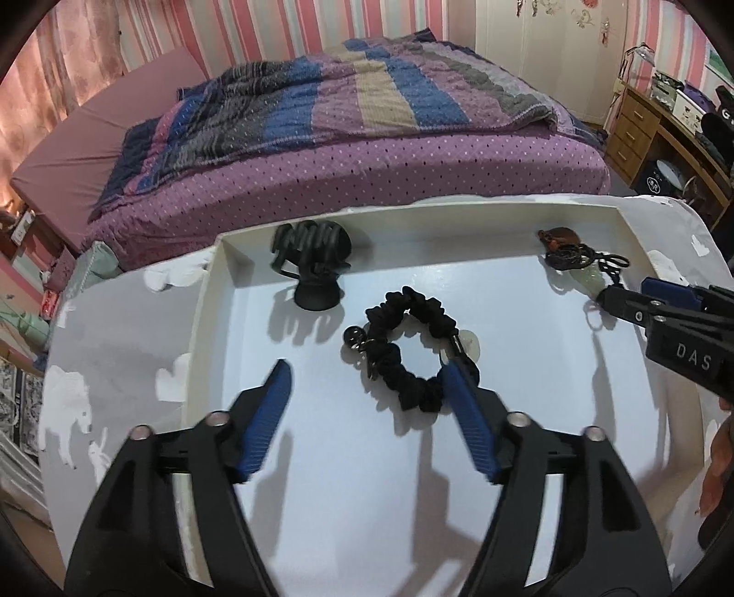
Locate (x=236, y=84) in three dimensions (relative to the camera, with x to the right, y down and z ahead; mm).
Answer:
(-683, -1089, 1068)

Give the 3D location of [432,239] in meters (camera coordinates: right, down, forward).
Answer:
(0.046, -0.037, 0.190)

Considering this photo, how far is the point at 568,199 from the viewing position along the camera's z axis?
0.219m

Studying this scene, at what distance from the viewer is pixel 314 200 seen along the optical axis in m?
0.811

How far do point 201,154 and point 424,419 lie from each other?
1.057 m

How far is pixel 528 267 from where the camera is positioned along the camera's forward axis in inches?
7.17

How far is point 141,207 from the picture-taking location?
765 millimetres

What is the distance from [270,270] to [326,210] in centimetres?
69.3

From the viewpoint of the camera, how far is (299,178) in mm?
751

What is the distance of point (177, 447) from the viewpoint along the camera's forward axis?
0.204 feet

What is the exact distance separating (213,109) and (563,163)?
1524 millimetres

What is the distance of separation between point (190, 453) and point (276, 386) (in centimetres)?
4.4

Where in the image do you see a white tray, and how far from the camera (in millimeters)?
(209, 317), 156 millimeters

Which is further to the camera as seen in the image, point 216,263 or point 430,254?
point 430,254

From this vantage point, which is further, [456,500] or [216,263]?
[216,263]

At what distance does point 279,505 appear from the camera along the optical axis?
118 mm

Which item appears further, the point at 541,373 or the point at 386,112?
the point at 386,112

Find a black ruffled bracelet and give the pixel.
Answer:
(408, 349)

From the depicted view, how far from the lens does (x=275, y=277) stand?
0.194 meters
